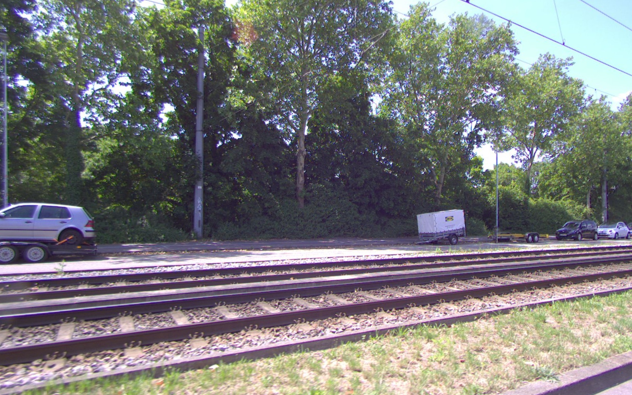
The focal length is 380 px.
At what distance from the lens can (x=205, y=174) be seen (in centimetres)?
2325

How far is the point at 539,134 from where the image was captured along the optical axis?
125ft

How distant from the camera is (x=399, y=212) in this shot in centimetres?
2857

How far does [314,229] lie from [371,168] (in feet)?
19.3

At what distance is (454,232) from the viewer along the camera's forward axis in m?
22.9

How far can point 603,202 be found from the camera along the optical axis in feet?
151

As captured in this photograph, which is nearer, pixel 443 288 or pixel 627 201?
pixel 443 288

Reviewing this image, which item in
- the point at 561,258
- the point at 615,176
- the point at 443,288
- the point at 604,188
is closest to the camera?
the point at 443,288

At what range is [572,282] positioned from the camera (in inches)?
315

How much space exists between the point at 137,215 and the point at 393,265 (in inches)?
623

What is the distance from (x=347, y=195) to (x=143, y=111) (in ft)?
43.4

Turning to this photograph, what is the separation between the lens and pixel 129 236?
63.0ft

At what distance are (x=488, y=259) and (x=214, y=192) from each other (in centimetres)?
1581

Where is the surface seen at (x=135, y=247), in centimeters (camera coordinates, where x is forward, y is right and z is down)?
(1616, -744, 198)

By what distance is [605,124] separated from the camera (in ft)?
138

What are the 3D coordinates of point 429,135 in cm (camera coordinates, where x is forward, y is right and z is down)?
(2703, 804, -422)

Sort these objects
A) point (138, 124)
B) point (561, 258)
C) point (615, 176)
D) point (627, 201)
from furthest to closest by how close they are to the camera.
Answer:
1. point (627, 201)
2. point (615, 176)
3. point (138, 124)
4. point (561, 258)

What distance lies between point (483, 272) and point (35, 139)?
25909 mm

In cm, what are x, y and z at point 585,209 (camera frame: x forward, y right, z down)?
(4184, 3031, 126)

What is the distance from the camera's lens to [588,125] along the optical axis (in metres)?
39.5

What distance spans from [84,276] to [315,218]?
1706cm

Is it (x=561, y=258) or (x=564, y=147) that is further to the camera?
(x=564, y=147)

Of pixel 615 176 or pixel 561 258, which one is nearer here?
pixel 561 258
